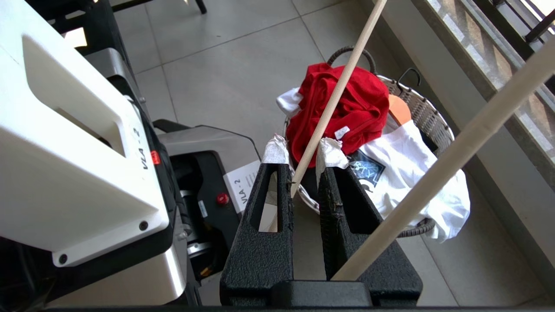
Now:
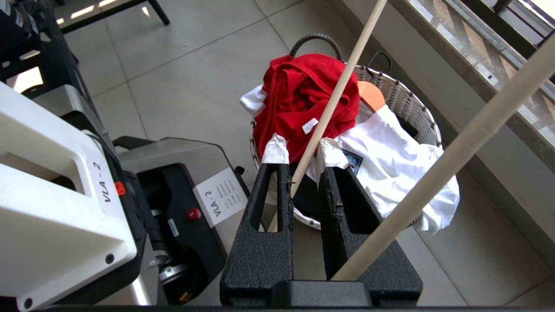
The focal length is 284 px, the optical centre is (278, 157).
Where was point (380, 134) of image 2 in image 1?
[403, 146]
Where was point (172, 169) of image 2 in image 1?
[205, 155]
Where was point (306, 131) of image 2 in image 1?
[337, 137]
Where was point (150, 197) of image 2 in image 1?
[181, 179]
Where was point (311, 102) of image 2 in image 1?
[345, 110]
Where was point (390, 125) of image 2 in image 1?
[413, 139]
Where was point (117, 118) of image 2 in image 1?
[150, 99]
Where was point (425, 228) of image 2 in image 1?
[434, 236]
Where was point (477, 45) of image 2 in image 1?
[504, 71]
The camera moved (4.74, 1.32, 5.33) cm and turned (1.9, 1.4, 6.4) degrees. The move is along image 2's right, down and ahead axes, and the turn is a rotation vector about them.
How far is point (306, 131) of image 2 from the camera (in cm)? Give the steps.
Match in image 1: (337, 137)
Lens distortion: small
Without the rotation = (337, 137) rotated by (-1.9, -1.4, -6.4) degrees = (328, 140)
Shift in x = 328 - 306 = 22 px
Pixels from centre = 328 - 278 = 50 px
Depth = (focal length · move right - pixels from centre · move ahead) / shift = (284 · 4.74 - 50 · 5.33) / 22 = (1346.16 - 266.5) / 22 = 1079.66 / 22 = 49.1 cm
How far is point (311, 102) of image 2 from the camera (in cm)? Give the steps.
Match in image 1: (345, 110)
Lens distortion: small
Without the rotation = (345, 110) rotated by (-1.9, -1.4, -6.4) degrees = (332, 113)
Shift in x = 332 - 311 = 21 px
Pixels from centre = 332 - 278 = 54 px
Depth = (focal length · move right - pixels from centre · move ahead) / shift = (284 · 4.74 - 54 · 5.33) / 21 = (1346.16 - 287.82) / 21 = 1058.34 / 21 = 50.4 cm
